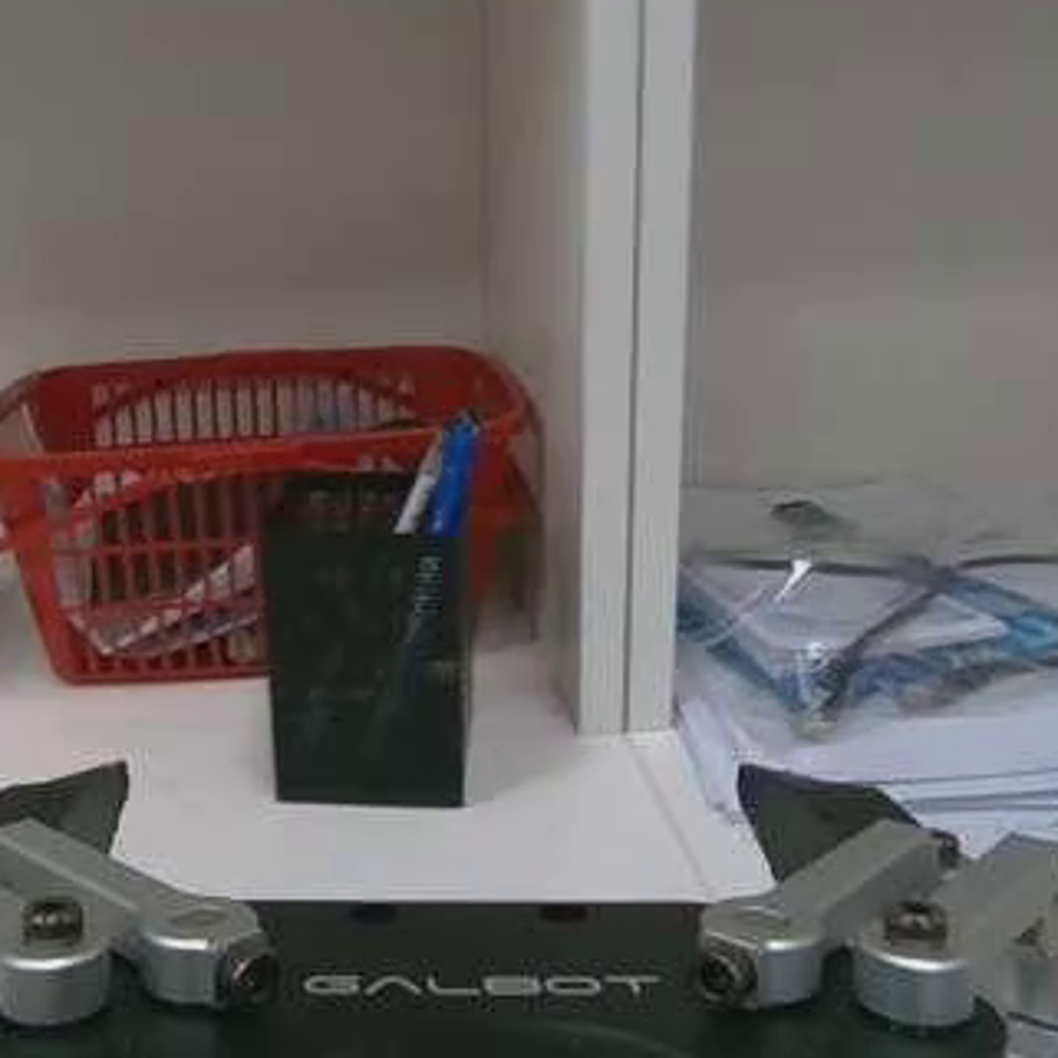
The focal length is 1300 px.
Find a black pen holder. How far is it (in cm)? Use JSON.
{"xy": [370, 624], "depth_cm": 45.7}
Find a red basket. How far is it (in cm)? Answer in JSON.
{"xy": [136, 476], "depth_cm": 53.4}
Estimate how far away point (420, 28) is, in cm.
65.8
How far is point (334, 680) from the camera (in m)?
0.47
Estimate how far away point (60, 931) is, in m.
0.12
